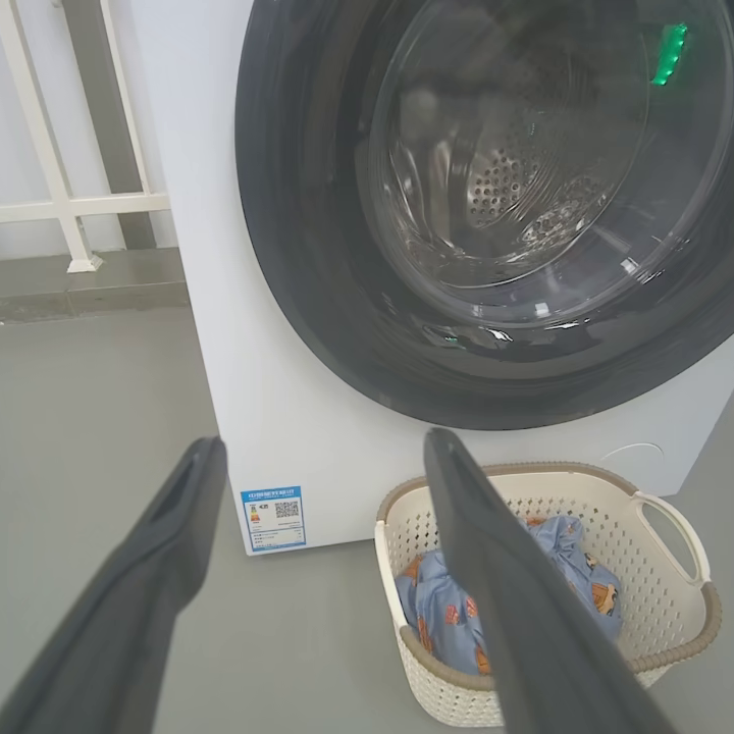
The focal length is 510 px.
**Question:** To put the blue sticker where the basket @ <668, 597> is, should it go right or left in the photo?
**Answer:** right

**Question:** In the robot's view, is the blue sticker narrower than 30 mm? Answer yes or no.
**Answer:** No.

